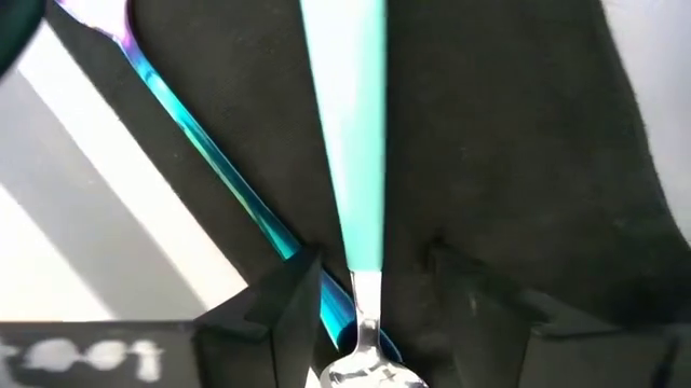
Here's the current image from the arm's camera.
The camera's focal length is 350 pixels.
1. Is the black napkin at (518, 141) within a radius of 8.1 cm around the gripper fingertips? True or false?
true
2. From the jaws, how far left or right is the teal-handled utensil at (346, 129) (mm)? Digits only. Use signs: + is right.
-11
